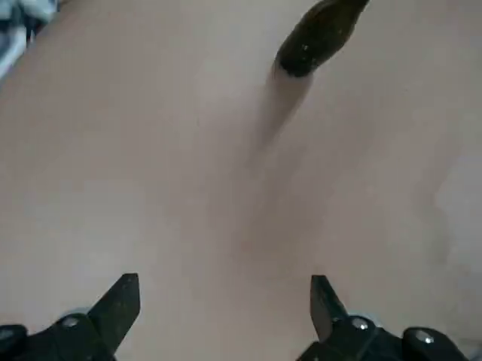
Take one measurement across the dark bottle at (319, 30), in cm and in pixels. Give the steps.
True size ~ 8.5 cm
Opposite edges: (302, 17), (341, 47)
Size in pixels = sqrt((341 - 302)**2 + (47 - 17)**2) = 49 px
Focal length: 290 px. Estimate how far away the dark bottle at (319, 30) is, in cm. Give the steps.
Distance from the camera = focal length * true size / size in pixels = 290 * 8.5 / 49 = 50.3 cm
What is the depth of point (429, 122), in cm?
67.9
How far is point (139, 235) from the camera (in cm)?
55.3
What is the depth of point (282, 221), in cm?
61.2
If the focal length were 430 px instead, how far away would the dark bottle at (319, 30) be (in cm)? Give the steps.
Distance from the camera = focal length * true size / size in pixels = 430 * 8.5 / 49 = 74.6 cm
